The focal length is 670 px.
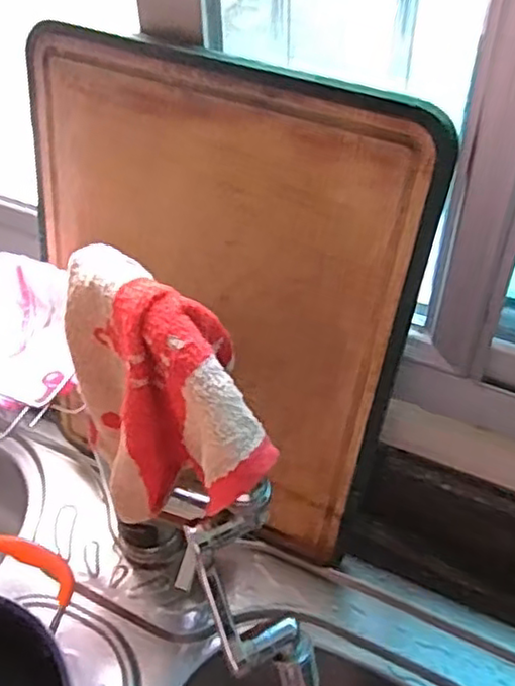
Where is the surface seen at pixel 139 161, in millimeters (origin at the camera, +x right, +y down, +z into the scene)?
(-82, -126, 458)

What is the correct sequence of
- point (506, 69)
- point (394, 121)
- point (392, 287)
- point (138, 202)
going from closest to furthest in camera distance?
point (506, 69), point (394, 121), point (392, 287), point (138, 202)

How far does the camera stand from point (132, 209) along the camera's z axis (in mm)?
484

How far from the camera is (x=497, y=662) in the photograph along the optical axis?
550 mm

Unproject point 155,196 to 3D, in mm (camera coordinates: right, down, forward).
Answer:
(-73, -104, 470)

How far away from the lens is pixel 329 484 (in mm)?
535

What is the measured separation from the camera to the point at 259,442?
0.33 meters

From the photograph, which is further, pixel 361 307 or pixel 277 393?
pixel 277 393

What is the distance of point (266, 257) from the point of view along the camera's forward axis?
0.46 m

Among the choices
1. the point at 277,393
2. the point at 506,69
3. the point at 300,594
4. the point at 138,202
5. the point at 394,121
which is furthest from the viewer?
the point at 300,594

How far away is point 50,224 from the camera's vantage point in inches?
20.66

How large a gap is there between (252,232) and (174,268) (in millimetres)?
77

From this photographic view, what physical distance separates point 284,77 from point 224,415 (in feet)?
0.66

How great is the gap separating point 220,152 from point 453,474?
0.32 metres

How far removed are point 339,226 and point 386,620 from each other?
352mm

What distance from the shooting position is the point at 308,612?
593 mm

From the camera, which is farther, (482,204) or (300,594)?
(300,594)

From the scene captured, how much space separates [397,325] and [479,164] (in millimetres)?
118

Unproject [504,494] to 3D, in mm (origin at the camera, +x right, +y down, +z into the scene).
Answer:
(197, 120, 547)

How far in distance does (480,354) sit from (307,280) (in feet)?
0.43

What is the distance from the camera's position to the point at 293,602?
0.59m

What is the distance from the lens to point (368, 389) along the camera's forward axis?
471 millimetres

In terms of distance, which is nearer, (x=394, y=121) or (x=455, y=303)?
(x=394, y=121)
